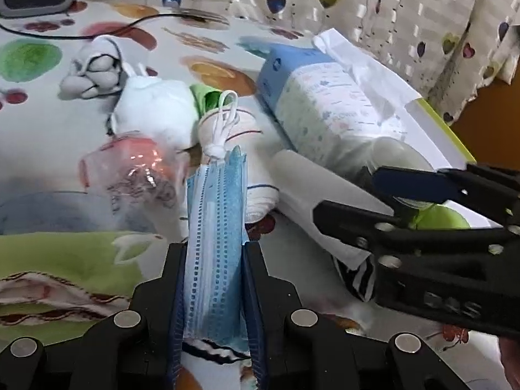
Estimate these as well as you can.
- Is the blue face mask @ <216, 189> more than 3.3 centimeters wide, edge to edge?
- no
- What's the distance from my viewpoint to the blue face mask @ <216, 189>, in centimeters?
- 13.4 centimeters
